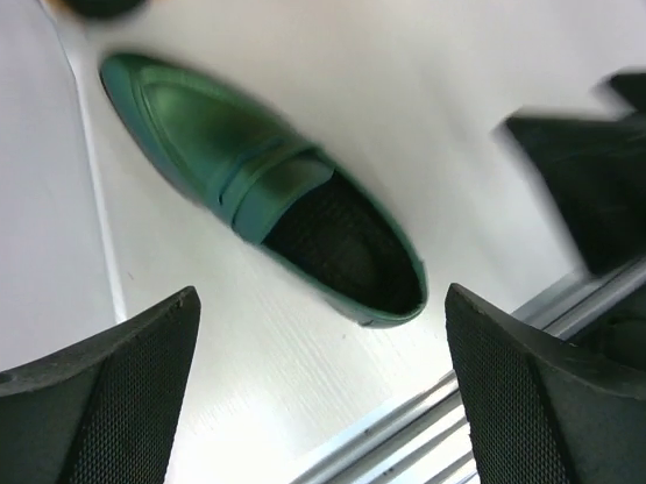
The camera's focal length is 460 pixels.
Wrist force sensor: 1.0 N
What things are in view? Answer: A green slip-on shoe on a pale surface, two dark gripper fingers, a blurry dark object at the right and metal rails at the lower right.
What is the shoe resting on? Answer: A pale, flat surface
Along the viewing direction, how far away is the spot at (x=258, y=205)? Roughly is fine. Tell me briefly. Answer: Around 12in.
Who is nearer to the camera, the shoe at (x=260, y=184) or the spot at (x=211, y=41)? Answer in a sentence. Answer: The nearer one is the shoe at (x=260, y=184).
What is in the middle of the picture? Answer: A dark green loafer
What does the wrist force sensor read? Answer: 1.0 N
What is the Euclidean distance between the shoe at (x=260, y=184) and the spot at (x=226, y=45)? Roughly is fine. Tell me briefly. Answer: roughly 6in
